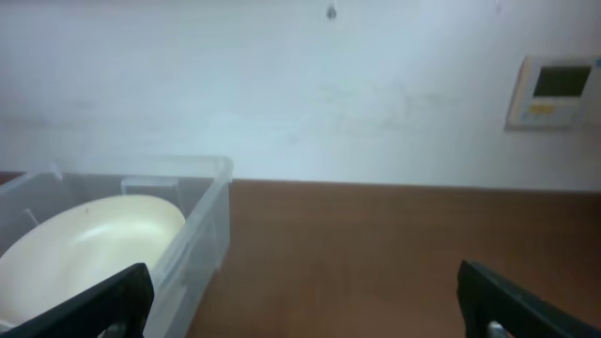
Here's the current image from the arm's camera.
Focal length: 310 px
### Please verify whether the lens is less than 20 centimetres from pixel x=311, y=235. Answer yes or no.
No.

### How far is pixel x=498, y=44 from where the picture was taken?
52.6 centimetres.

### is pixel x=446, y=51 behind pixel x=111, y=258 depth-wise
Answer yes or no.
Yes.

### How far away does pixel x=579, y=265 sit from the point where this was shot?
43.2 centimetres.

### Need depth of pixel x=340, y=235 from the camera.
50.4 centimetres.

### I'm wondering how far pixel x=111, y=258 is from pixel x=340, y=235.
33.6 centimetres.

